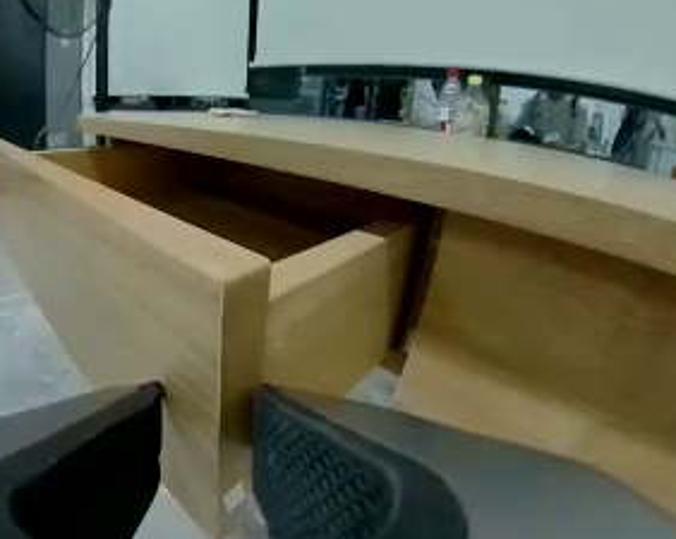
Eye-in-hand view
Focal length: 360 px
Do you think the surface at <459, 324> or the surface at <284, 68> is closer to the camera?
surface at <459, 324>

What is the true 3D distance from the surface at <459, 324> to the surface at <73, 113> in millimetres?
1741

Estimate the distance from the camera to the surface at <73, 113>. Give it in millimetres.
1217

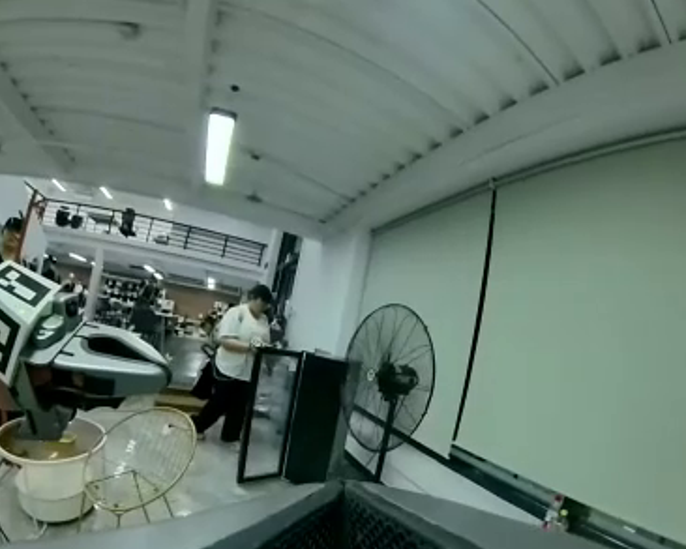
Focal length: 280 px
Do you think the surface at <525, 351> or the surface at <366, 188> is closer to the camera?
surface at <525, 351>

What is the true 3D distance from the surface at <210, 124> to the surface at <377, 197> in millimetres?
1709

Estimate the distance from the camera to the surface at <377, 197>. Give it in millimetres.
3013

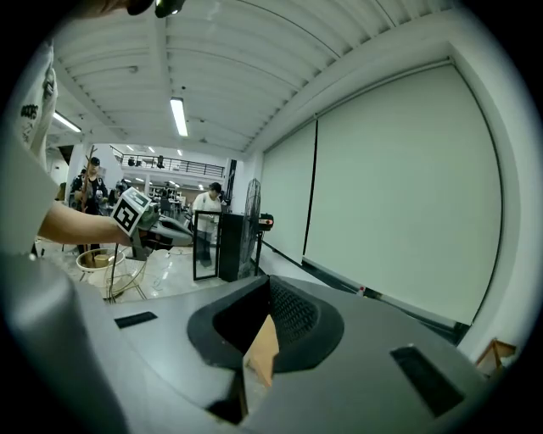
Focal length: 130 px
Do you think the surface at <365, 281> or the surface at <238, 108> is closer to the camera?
surface at <365, 281>

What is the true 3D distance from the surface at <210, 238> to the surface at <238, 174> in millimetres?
2984

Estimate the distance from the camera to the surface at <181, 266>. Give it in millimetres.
1894

